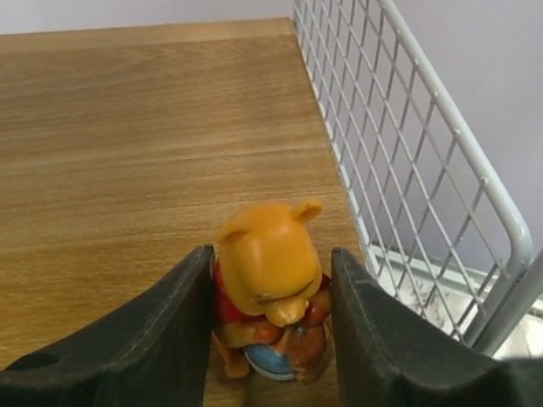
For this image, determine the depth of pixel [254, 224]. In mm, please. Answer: 117
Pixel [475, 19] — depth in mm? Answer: 359
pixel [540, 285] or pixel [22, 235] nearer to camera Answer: pixel [540, 285]
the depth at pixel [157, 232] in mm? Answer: 176
